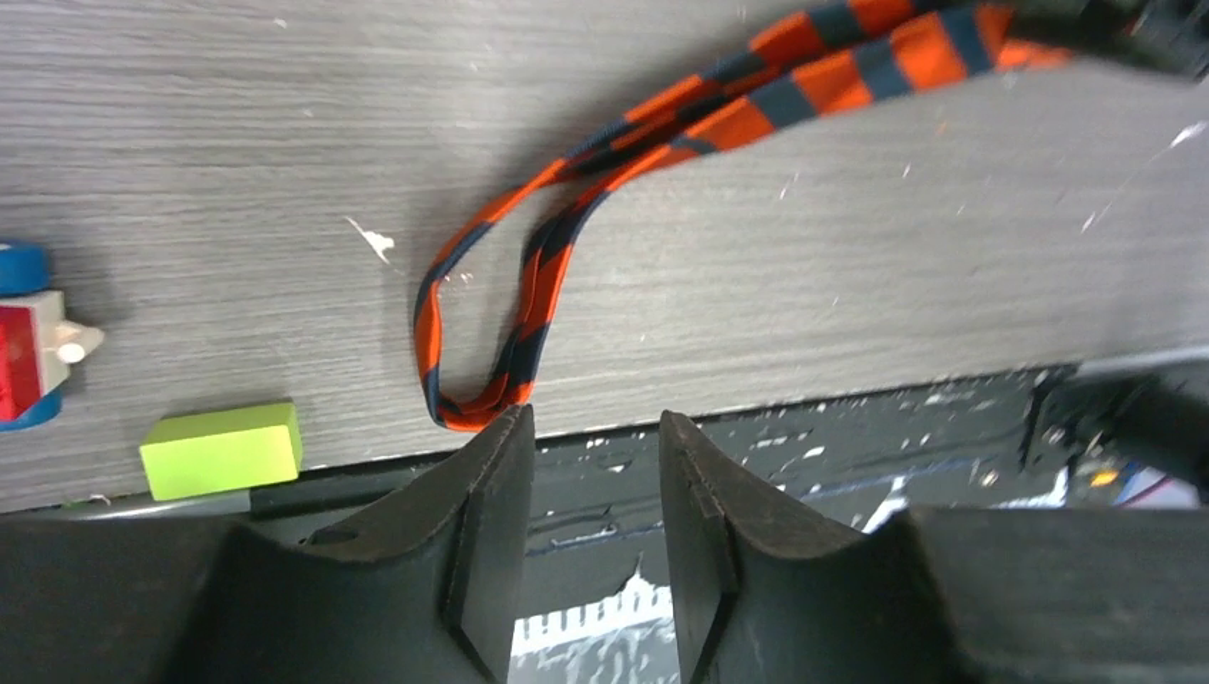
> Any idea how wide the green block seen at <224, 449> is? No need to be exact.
3 centimeters.
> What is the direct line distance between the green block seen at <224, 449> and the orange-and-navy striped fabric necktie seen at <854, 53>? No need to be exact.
31 centimeters.
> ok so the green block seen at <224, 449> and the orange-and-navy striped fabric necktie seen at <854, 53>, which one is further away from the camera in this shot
The orange-and-navy striped fabric necktie.
